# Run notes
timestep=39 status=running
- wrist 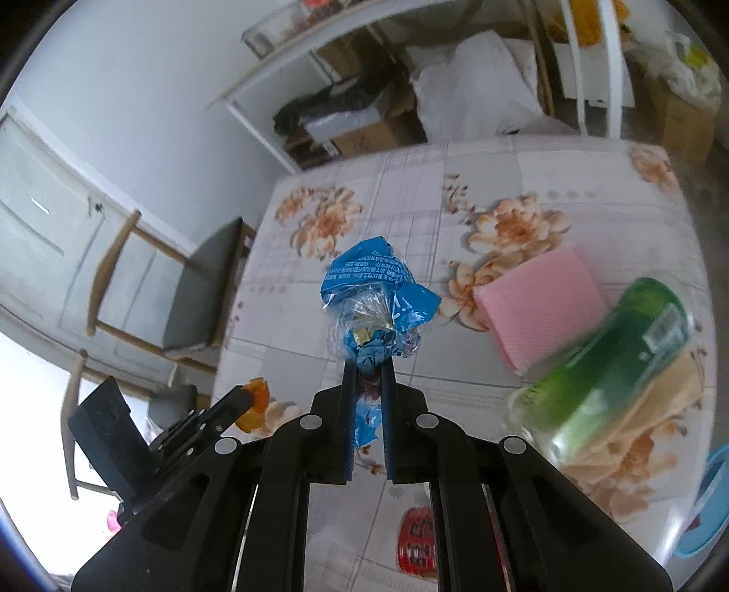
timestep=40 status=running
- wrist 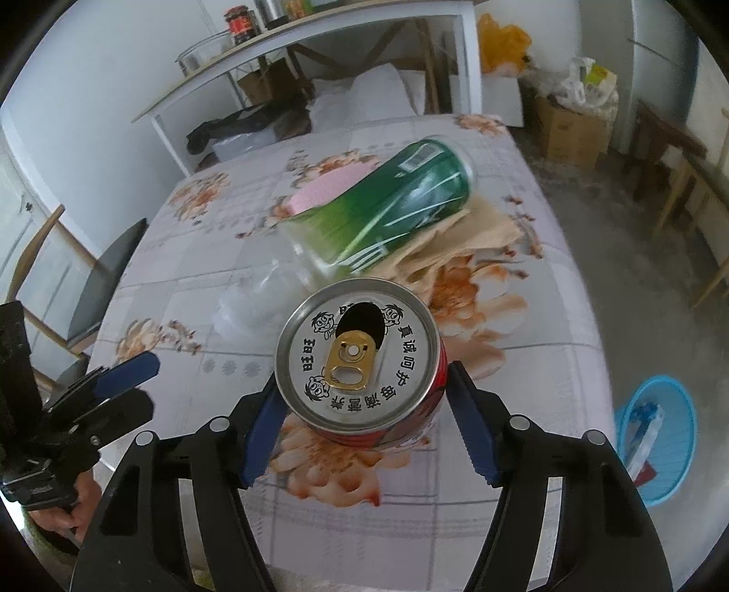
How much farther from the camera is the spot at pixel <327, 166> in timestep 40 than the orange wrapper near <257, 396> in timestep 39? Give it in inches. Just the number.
4.6

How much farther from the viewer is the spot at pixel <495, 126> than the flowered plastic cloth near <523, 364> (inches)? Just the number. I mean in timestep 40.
7.6

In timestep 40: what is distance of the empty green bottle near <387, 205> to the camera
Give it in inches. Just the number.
6.9

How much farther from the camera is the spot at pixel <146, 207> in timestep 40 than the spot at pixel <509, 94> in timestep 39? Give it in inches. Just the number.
13.2

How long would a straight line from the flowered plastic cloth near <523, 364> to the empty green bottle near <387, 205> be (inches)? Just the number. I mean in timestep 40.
5.0

